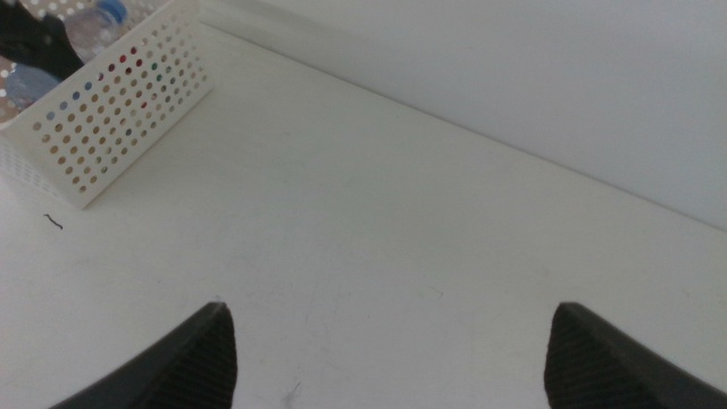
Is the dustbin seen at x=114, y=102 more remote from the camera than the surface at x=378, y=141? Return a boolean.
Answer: False
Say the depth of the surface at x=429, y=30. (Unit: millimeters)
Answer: Around 569 millimeters.
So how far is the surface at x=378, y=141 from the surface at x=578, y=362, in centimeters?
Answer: Around 55.2 centimeters.
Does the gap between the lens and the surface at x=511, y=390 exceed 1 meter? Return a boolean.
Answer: False
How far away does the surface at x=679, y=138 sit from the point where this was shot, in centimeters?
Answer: Around 49.8 centimeters.
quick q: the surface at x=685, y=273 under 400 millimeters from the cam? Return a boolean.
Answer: False
